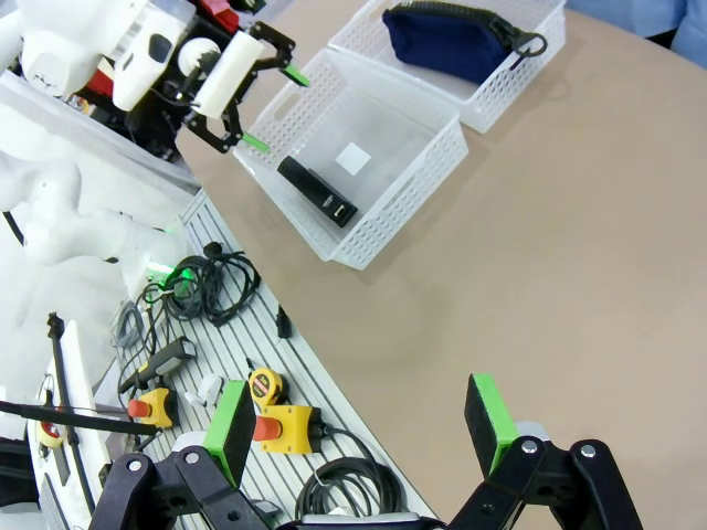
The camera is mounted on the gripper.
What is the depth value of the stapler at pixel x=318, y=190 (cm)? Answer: About 51.8cm
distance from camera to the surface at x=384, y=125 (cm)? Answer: About 53.1cm
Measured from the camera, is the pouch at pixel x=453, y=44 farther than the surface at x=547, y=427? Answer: Yes
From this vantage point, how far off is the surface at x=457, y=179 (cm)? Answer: About 44.8cm
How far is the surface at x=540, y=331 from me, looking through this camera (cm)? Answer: About 35.1cm
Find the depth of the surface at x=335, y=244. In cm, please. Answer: About 44.7cm
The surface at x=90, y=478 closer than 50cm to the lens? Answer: No
